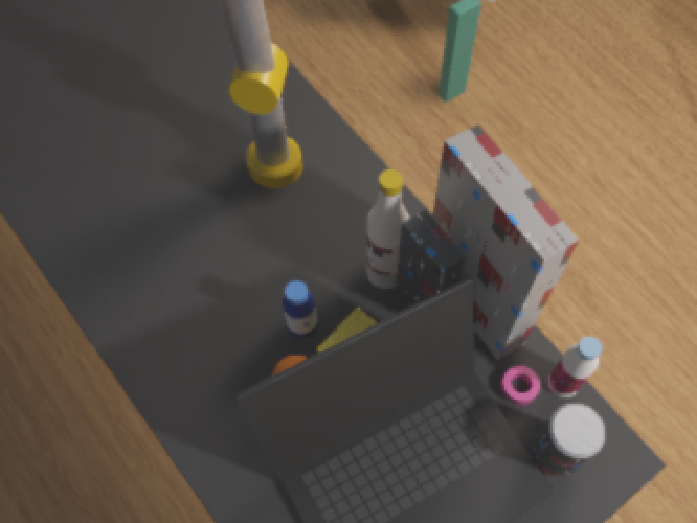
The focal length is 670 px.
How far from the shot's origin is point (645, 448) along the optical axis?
0.913 meters

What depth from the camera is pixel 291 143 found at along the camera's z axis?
45.76 inches

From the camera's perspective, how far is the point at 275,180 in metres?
1.139

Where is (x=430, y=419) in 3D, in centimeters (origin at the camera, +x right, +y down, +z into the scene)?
(11.6, 22.4, 93.2)

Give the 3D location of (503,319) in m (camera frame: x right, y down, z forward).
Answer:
(0.213, 0.078, 0.908)

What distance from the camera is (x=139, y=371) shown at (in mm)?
995

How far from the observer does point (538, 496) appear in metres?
0.870

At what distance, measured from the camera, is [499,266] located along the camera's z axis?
0.850 metres

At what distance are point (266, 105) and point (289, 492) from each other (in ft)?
1.762

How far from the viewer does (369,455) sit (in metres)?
0.909

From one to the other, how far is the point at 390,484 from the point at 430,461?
6.4cm

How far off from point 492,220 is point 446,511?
0.391 meters

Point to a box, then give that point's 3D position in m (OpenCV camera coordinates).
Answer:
[425, 258], at (0.104, -0.003, 0.897)

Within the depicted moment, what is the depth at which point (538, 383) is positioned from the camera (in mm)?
950
